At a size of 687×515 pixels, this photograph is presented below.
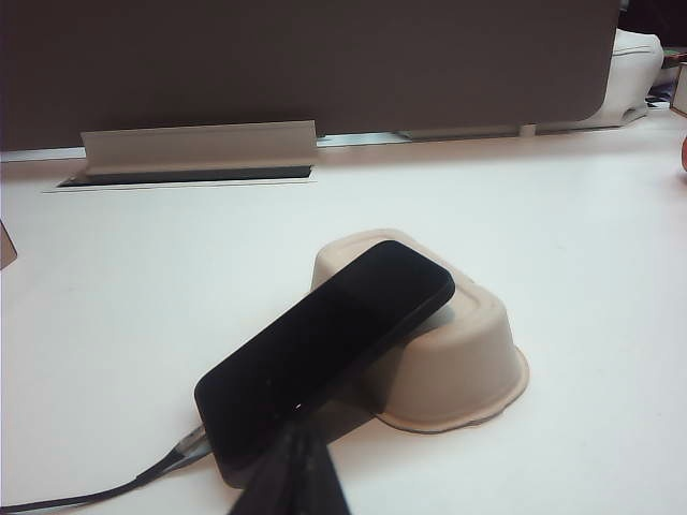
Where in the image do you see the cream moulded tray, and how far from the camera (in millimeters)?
(462,355), 283 millimeters

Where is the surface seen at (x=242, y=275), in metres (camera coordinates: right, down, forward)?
(-0.101, 0.018, 0.458)

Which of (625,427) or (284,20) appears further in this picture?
(284,20)

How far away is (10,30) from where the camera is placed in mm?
720

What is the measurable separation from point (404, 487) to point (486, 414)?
0.069 metres

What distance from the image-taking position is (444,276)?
288 millimetres

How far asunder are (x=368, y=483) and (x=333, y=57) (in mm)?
606

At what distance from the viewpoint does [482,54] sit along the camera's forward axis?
69.1cm

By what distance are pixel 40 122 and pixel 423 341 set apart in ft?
2.616

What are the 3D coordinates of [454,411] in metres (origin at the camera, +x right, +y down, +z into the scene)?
(0.062, 0.091, 0.287)

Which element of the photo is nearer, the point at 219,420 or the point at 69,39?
the point at 219,420

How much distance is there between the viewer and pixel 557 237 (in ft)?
1.556

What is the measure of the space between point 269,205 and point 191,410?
326 millimetres

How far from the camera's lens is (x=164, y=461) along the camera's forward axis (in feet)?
0.896

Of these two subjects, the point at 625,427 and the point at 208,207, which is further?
the point at 208,207

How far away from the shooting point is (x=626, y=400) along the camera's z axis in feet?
0.970

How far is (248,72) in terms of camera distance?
72.7 cm

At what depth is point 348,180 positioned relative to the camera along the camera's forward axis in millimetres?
652
